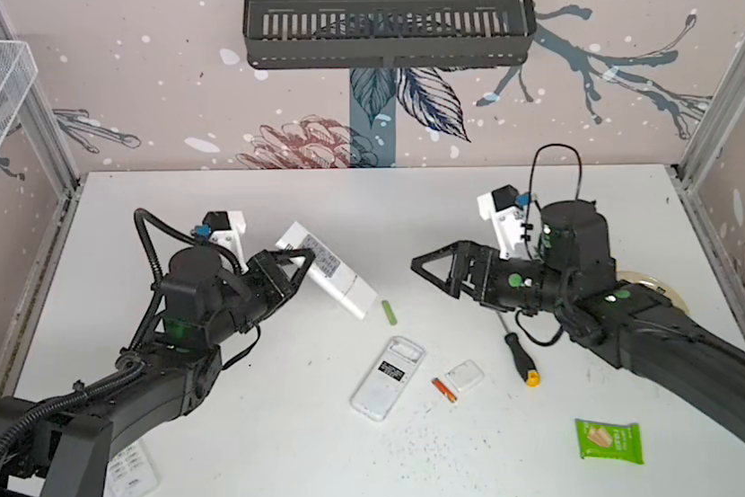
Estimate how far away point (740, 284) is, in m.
1.121
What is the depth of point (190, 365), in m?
0.672
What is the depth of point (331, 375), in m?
0.969
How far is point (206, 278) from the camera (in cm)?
68.8
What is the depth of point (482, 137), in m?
1.218
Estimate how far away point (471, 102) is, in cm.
116.6
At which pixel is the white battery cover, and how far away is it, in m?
(466, 374), 0.960 m
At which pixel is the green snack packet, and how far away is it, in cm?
(596, 440), 88.9 cm
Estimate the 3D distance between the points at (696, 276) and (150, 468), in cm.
90.2
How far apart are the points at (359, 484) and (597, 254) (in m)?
0.444
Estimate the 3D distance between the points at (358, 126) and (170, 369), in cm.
66.6
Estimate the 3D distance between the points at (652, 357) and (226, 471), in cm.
56.1
